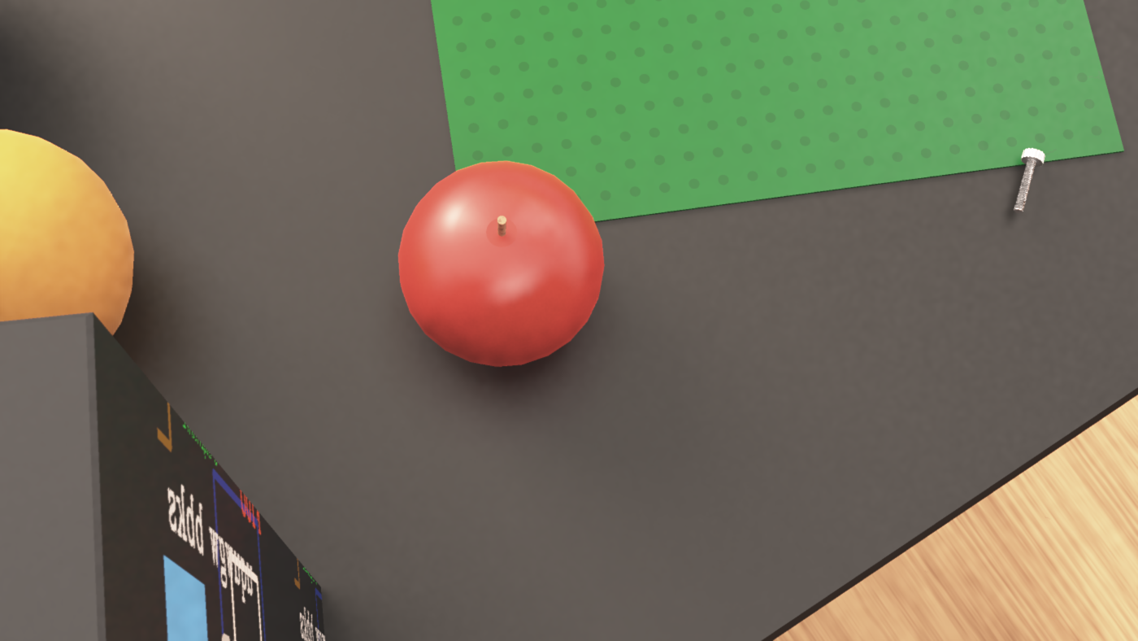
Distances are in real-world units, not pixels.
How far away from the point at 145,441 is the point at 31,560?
0.038 m

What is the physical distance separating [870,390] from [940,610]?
94.4cm

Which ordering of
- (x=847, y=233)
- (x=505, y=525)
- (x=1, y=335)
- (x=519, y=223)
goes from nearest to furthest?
(x=1, y=335)
(x=519, y=223)
(x=505, y=525)
(x=847, y=233)

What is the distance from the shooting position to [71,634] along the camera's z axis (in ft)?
0.648

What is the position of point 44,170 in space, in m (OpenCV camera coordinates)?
(-0.146, -0.042, 0.449)

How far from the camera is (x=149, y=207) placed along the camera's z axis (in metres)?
0.513

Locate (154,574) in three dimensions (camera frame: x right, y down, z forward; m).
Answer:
(-0.060, 0.037, 0.233)

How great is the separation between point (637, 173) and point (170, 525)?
11.70 inches

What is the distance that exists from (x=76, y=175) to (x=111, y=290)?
0.112 ft

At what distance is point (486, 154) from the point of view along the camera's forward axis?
0.522 meters

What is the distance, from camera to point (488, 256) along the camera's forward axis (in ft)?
1.487

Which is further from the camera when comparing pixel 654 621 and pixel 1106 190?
pixel 1106 190

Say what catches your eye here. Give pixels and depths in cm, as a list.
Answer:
- bolt (1030, 162): 52.4 cm

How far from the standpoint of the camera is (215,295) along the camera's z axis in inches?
19.92

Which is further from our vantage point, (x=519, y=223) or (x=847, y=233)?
(x=847, y=233)

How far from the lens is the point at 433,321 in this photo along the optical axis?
1.526 feet

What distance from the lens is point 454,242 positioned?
1.495ft

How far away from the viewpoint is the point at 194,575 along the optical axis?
0.873ft
